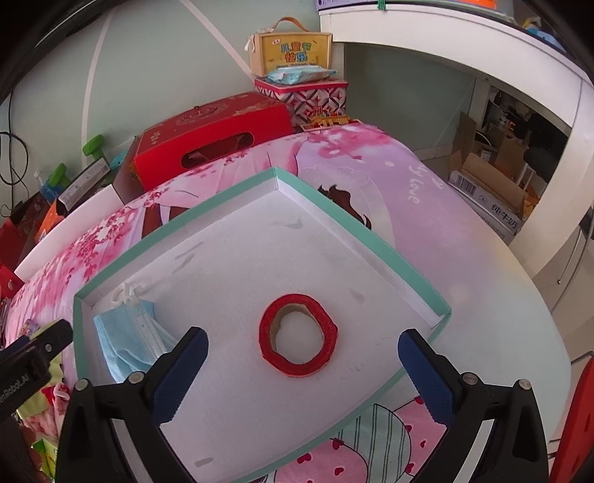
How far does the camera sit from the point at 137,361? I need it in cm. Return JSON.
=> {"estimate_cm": 12.2}
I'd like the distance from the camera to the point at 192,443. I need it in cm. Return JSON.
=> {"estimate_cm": 11.4}
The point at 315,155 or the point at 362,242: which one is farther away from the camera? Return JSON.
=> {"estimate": "point at 315,155"}
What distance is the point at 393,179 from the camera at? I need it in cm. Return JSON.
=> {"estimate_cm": 26.1}
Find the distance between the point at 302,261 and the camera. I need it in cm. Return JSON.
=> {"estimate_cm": 20.0}
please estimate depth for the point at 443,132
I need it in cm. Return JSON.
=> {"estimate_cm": 100.9}
